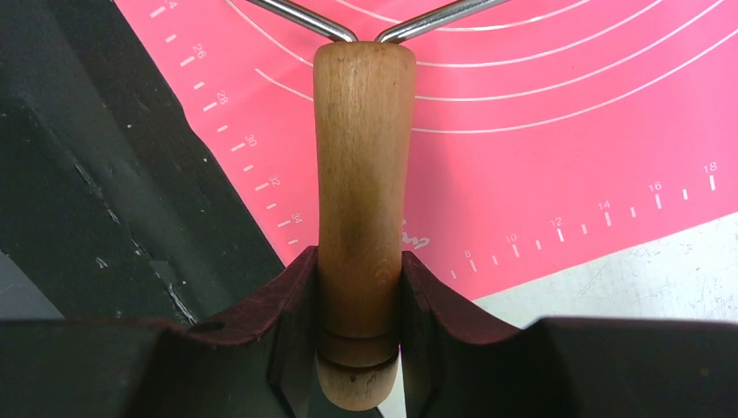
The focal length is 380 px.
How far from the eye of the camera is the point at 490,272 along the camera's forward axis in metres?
0.17

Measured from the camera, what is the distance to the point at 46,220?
18.2 centimetres

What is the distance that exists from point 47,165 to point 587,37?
229mm

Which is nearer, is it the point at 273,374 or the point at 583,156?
the point at 273,374

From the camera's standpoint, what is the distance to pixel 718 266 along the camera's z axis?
15.9 centimetres

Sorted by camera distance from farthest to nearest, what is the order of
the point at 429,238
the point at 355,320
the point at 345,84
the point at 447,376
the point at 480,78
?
the point at 429,238, the point at 480,78, the point at 355,320, the point at 345,84, the point at 447,376

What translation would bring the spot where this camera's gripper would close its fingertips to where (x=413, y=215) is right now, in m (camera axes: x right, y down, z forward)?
(0.024, -0.015, 0.014)

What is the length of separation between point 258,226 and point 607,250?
0.15 metres

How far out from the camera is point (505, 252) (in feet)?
0.55

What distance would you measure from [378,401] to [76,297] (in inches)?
6.86

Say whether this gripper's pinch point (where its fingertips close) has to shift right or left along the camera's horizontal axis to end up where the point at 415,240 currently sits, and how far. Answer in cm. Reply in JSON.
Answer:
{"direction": "right", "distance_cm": 2.5}

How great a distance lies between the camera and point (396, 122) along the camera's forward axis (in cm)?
10.0

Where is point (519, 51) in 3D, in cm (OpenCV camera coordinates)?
(5.5, -5.6, 13.4)

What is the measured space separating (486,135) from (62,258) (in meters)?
0.21

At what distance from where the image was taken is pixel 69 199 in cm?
17.6

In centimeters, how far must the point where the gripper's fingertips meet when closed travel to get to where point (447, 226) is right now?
4.2

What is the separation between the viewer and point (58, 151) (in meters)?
0.17

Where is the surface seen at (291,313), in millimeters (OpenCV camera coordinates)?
(-17, 24, 86)

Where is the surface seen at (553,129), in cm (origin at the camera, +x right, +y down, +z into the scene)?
(7.2, -3.0, 14.3)

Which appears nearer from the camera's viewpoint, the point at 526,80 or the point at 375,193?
the point at 375,193

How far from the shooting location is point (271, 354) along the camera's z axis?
0.07 meters

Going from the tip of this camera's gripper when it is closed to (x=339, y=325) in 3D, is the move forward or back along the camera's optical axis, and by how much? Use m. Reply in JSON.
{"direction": "back", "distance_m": 0.030}

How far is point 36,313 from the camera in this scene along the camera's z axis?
8.16 inches

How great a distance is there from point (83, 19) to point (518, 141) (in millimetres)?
175

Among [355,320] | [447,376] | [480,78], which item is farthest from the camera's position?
[480,78]

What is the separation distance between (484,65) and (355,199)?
2.97 inches

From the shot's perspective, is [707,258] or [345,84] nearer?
[345,84]
